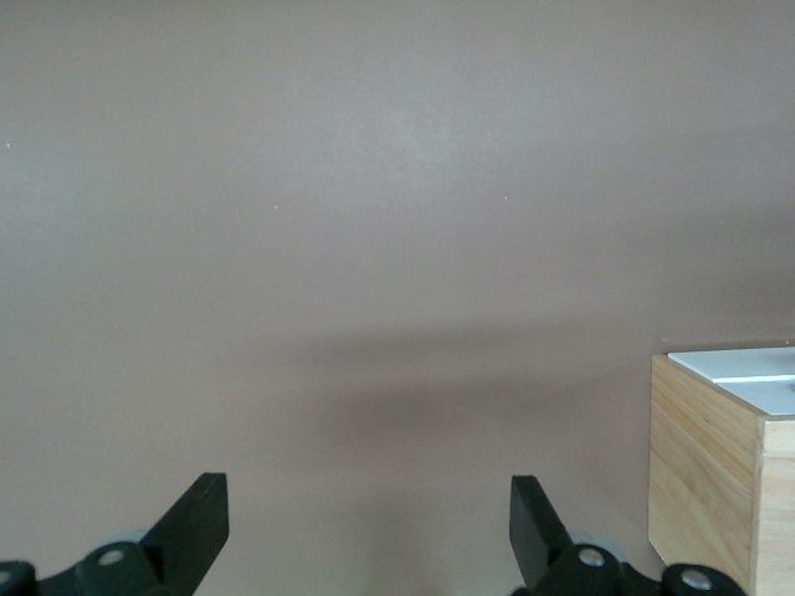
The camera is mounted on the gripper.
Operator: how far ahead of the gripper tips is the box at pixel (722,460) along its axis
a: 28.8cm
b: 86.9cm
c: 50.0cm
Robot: a
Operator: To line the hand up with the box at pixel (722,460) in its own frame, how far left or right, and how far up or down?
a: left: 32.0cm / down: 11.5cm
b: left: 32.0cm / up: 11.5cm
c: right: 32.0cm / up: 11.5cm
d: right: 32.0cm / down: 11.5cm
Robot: d
